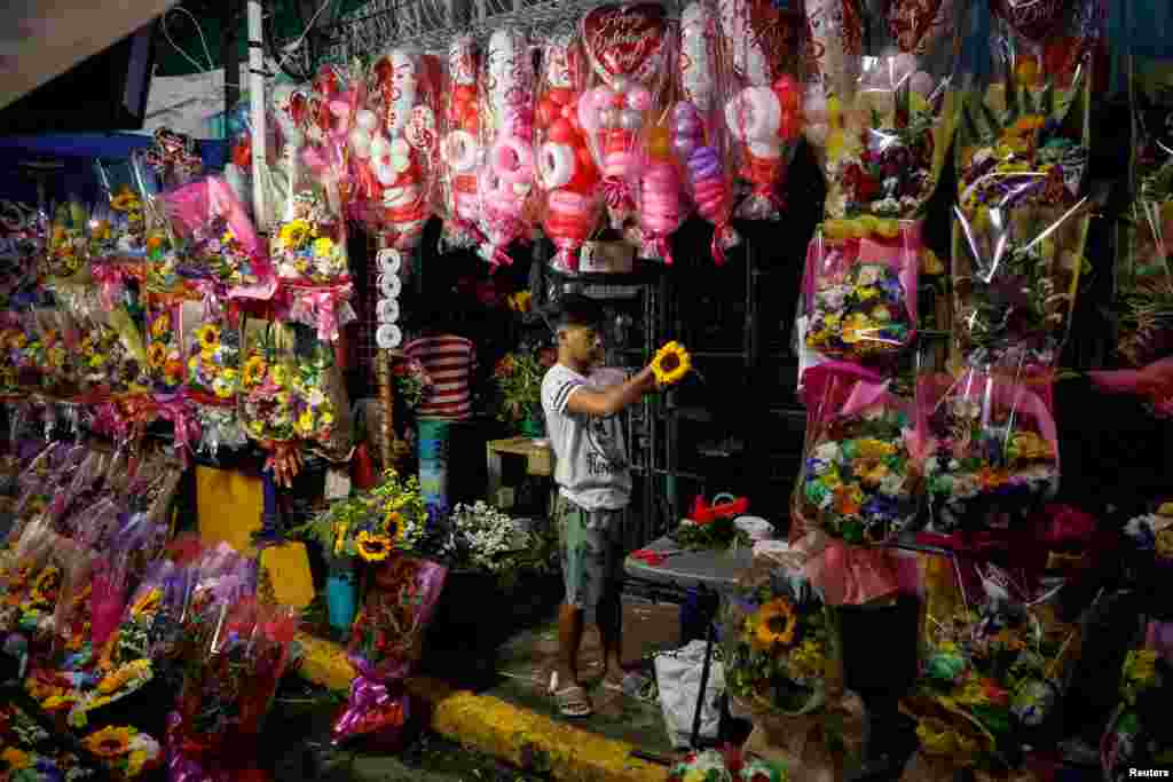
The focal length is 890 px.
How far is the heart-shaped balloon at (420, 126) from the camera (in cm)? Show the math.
Edges: (422, 104), (422, 148)
Actual size: about 24.3 cm
Size in the image = 148 - 104 = 44 px
Distance from the camera = focal length * actual size / size in the image = 890 * 24.3 / 44 = 491.5 cm
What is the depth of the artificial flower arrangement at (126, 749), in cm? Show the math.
Edges: (82, 745), (161, 746)
Actual size: about 29.4 cm
Size in the image = sqrt((161 - 82)^2 + (746 - 745)^2) = 79 px
Distance from the camera = focal length * actual size / size in the image = 890 * 29.4 / 79 = 331.2 cm
